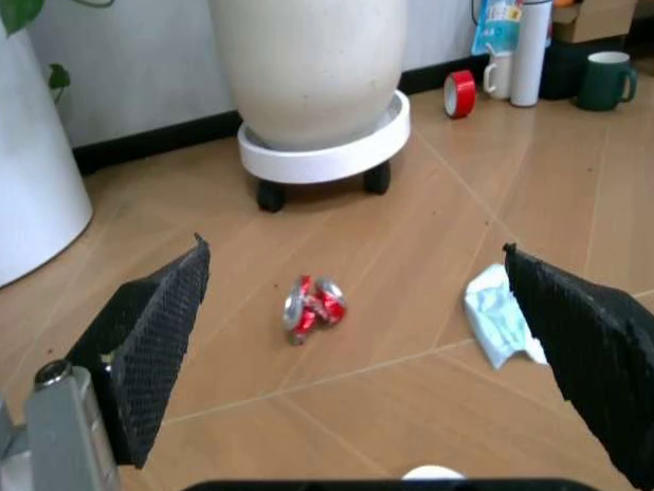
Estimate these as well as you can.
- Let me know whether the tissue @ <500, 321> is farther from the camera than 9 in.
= yes
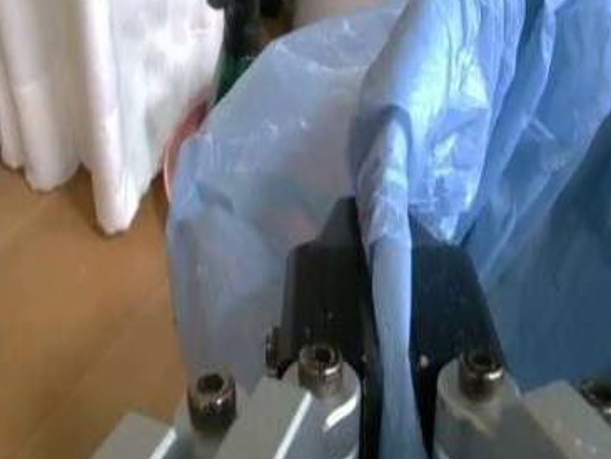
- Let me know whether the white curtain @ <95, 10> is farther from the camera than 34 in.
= no
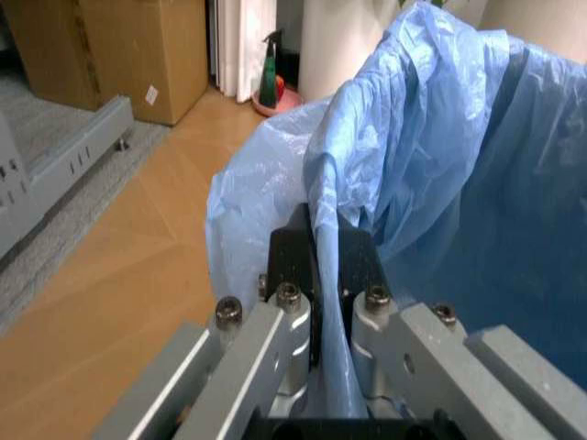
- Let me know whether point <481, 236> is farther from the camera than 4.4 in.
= yes
